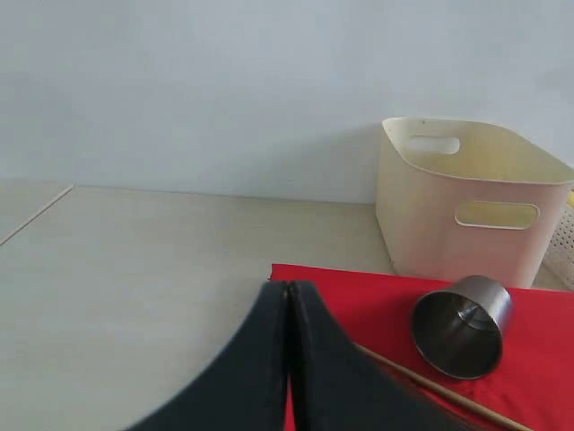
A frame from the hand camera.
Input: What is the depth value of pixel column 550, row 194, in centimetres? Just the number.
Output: 42
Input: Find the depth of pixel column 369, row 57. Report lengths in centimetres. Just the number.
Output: 59
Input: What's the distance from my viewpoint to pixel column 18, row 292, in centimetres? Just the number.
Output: 46
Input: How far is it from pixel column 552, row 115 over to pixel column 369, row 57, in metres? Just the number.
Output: 0.27
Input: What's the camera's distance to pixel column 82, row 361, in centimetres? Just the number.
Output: 38
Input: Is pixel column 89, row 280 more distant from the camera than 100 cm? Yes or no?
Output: No
